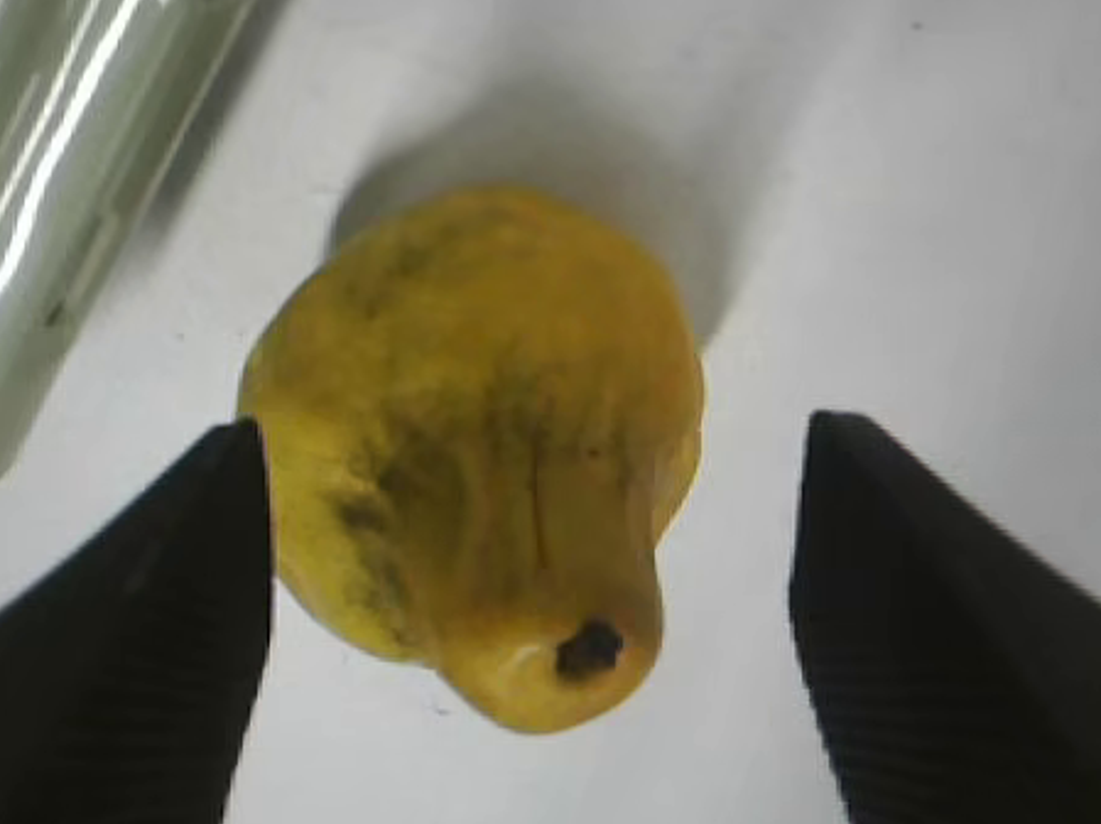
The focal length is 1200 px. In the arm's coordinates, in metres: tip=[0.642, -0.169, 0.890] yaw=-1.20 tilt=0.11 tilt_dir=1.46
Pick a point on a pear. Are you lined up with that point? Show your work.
Pear: at (479, 442)
Going straight down, the gripper lands at: (555, 334)
Offset right in the image ≈ -0.009 m
Offset up in the image ≈ -0.008 m
Image right, in the arm's axes = (cos(yaw), sin(yaw)) = (cos(-1.20), sin(-1.20)) = (0.362, -0.932)
Image up, in the arm's axes = (-sin(yaw), cos(yaw)) = (0.932, 0.362)
Move = offset right · image right + offset up · image up = -0.009 · (0.362, -0.932) + (-0.008) · (0.932, 0.362) = (-0.011, 0.005) m
Target = tip + move = (0.642, -0.169) + (-0.011, 0.005) = (0.631, -0.164) m
Distance to move = √((-0.011)² + 0.005²) = 0.012 m
Lined up (within 0.02 m)? 0.012 < 0.02, so yes
